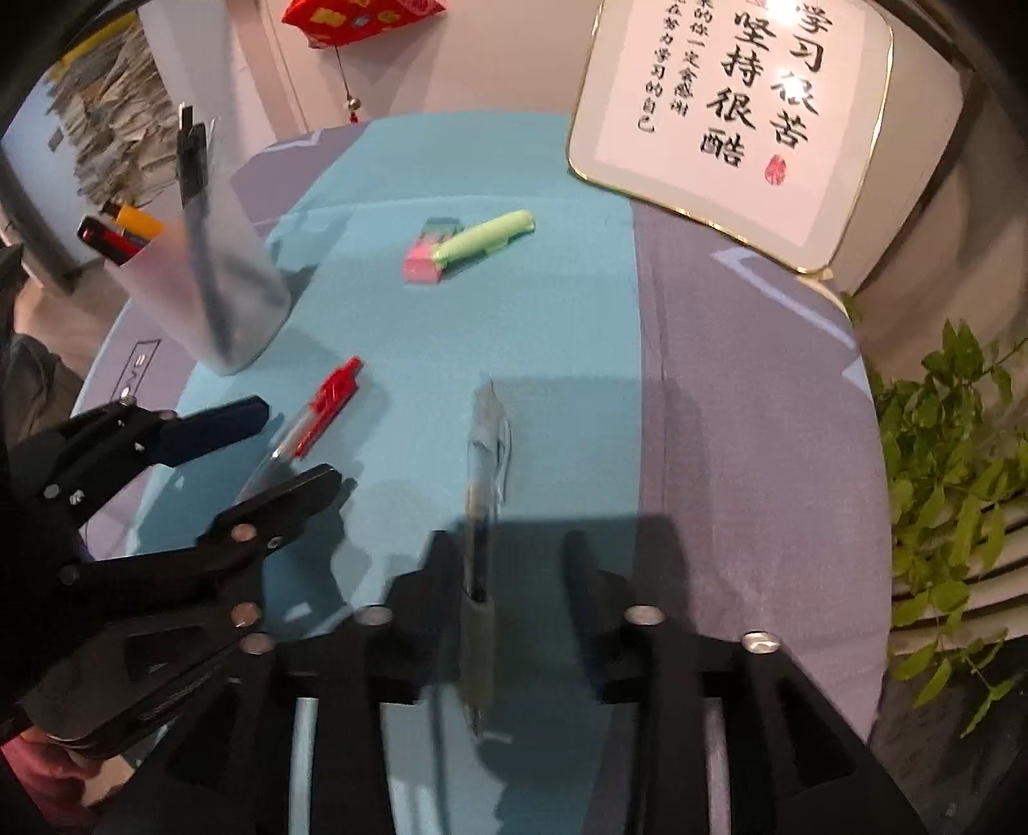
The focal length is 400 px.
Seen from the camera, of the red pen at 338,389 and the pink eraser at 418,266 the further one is the pink eraser.
